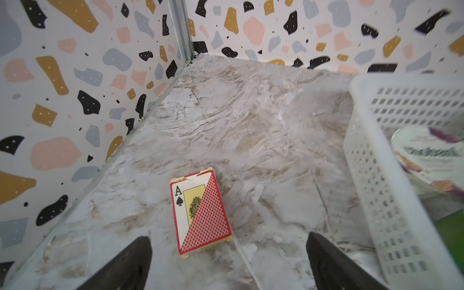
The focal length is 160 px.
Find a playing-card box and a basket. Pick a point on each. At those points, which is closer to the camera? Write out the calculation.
Playing-card box: at (200, 216), depth ≈ 20.5 cm
Basket: at (397, 101), depth ≈ 23.3 cm
Comparison: 20.5 < 23.3
Closer: playing-card box
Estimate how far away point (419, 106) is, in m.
0.234
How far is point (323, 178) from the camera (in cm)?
25.1
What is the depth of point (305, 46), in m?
0.408
